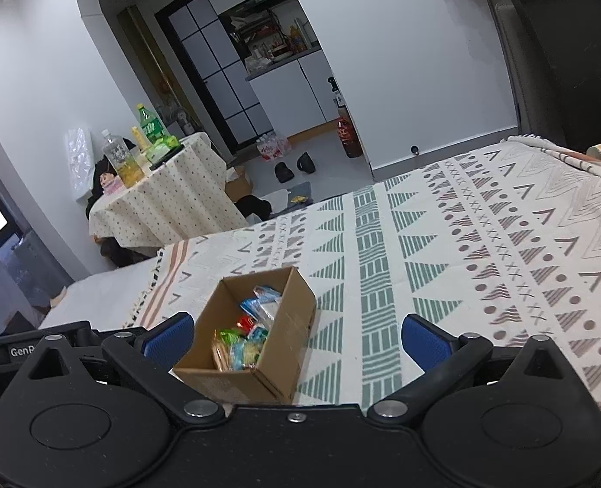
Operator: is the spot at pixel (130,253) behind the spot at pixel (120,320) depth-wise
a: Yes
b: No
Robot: a
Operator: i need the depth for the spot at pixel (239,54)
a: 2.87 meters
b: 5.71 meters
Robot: a
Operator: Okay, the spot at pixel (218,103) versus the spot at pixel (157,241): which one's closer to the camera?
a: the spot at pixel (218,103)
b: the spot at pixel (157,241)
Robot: b
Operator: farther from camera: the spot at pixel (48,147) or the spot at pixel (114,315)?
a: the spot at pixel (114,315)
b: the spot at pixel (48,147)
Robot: b
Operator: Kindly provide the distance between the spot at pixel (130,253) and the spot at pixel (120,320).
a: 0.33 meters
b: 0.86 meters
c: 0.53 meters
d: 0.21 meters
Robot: b
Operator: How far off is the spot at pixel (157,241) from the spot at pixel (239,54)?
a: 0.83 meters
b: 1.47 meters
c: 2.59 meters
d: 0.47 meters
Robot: c
